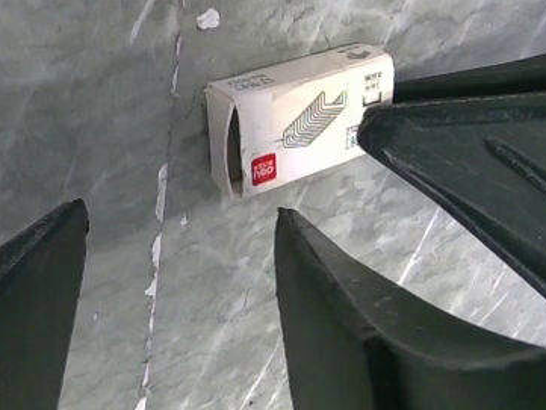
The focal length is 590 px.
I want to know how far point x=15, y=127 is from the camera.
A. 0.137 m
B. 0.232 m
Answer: A. 0.137 m
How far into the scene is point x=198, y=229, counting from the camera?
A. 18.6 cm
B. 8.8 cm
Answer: A. 18.6 cm
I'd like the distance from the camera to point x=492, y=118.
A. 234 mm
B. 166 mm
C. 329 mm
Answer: B. 166 mm
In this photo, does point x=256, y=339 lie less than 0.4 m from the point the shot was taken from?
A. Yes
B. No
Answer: A. Yes
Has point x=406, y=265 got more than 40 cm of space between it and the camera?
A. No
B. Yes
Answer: A. No
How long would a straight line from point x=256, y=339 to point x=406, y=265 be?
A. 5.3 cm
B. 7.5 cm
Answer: B. 7.5 cm
